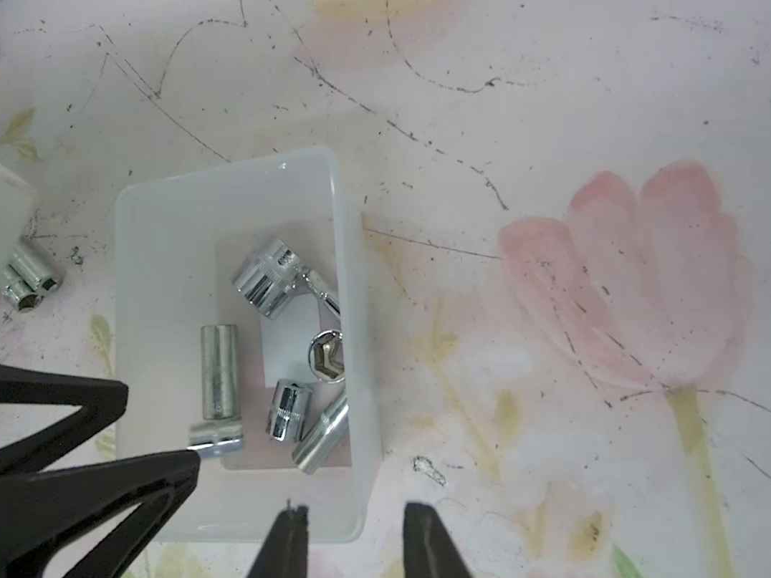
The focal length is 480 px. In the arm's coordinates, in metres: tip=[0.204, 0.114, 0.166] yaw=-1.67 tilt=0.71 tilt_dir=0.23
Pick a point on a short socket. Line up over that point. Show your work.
Short socket: pixel (292, 395)
Going straight down, the gripper lands at: (435, 433)
Gap right in the picture ≈ -0.070 m
Gap up in the picture ≈ 0.016 m
Picture right, in the arm's axes = (cos(yaw), sin(yaw)) = (cos(-1.67), sin(-1.67)) = (-0.099, -0.995)
Picture up, in the arm's axes = (-sin(yaw), cos(yaw)) = (0.995, -0.099)
Move = gap right × picture right + gap up × picture up = -0.070 × (-0.099, -0.995) + 0.016 × (0.995, -0.099) = (0.023, 0.068) m
Target = tip + move = (0.204, 0.114) + (0.023, 0.068) = (0.227, 0.182) m
Length of the move = √(0.023² + 0.068²) = 0.072 m
Already lined up (within 0.02 m)? 0.072 ≥ 0.02, so no
